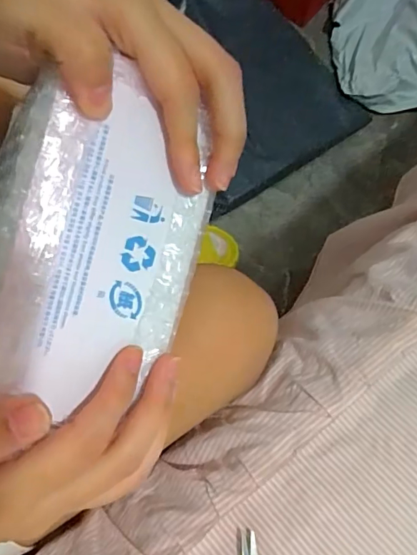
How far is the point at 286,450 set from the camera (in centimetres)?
32.1

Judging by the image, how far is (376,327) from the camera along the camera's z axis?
36.6cm

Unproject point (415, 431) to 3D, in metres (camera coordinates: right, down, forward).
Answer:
(0.138, 0.105, 0.323)

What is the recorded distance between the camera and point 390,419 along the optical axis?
0.328 m

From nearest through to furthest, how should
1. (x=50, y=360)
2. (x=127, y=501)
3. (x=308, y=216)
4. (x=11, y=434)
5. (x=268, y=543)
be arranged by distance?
(x=11, y=434)
(x=50, y=360)
(x=268, y=543)
(x=127, y=501)
(x=308, y=216)

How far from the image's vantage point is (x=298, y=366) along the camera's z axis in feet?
1.216

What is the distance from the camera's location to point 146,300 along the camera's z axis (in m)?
0.201

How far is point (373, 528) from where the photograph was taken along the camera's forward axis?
30.2 cm

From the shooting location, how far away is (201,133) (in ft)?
0.663

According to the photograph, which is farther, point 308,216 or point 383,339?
point 308,216

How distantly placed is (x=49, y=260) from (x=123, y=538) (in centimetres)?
22.9

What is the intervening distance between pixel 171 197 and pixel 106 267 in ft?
0.135

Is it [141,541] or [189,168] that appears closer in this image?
[189,168]

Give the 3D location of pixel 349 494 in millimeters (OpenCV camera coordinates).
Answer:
(90, 142, 308)

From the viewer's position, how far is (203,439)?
13.64 inches

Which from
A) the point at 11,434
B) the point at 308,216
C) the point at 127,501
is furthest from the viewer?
the point at 308,216

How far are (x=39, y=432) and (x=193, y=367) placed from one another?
16.2 cm

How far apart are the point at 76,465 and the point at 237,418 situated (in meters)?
0.192

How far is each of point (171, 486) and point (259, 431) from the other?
0.074 metres

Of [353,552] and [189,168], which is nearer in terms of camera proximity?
[189,168]

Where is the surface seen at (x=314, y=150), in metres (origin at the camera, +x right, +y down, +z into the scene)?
(0.197, -0.240, 0.906)

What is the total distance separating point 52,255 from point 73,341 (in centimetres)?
3.6

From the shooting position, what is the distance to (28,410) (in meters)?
0.163
